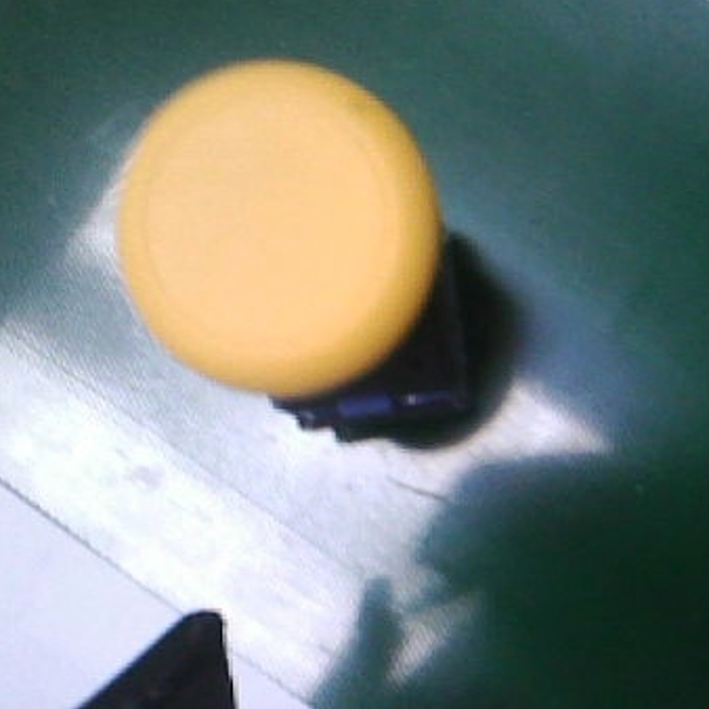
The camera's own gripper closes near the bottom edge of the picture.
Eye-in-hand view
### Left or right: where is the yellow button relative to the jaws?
left

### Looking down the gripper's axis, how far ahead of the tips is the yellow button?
approx. 1.8 cm

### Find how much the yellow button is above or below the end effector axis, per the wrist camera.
4.9 cm up

